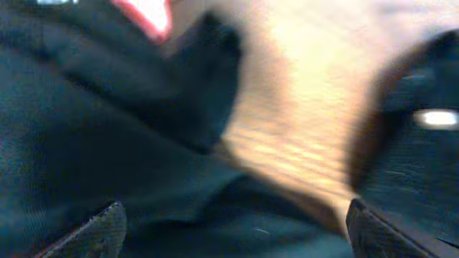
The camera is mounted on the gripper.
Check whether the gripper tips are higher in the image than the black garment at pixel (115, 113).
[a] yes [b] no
b
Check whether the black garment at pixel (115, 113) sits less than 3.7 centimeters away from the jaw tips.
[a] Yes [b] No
b
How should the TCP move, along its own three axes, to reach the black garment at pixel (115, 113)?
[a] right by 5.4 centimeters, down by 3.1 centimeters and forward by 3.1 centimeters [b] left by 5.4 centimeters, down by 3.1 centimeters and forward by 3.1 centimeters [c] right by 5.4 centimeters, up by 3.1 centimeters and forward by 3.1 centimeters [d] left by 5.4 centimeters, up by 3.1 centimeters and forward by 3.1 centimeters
d
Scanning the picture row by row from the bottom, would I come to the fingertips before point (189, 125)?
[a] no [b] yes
b
